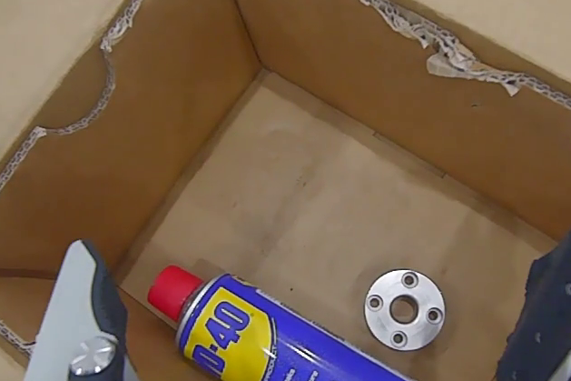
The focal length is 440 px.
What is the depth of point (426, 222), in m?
0.339
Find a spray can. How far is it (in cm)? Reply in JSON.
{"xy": [306, 376], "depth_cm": 26.6}
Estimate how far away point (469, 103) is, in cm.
23.9
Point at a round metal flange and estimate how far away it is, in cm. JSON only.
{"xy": [402, 303], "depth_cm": 32.2}
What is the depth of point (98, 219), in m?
0.296
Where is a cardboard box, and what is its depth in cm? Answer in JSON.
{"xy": [438, 29], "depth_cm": 20.6}
